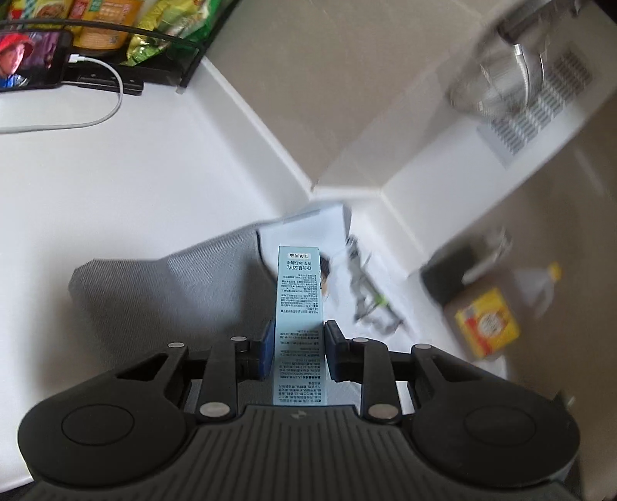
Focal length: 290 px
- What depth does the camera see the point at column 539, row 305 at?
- 0.401 m, roughly.
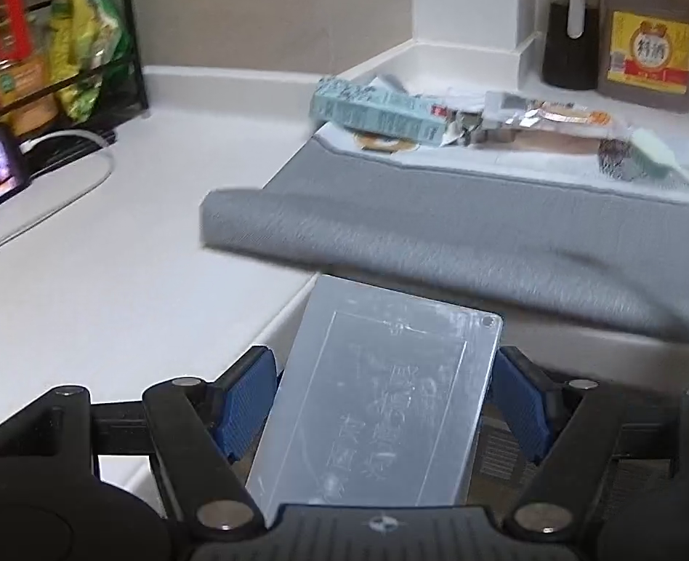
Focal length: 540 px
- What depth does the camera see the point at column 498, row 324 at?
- 0.141 m, roughly.
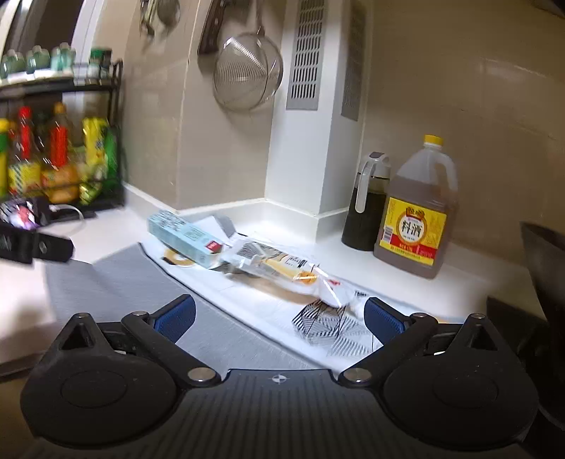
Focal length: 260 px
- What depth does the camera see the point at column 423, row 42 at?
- 0.408 m, roughly.
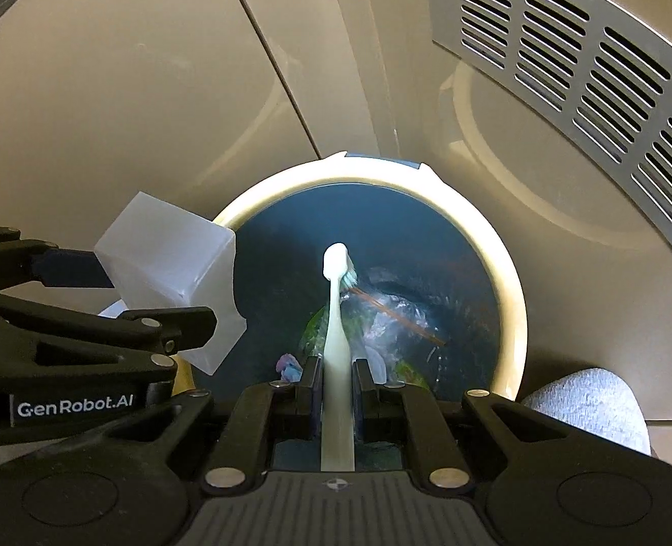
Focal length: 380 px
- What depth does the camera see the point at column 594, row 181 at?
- 0.160 m, roughly.
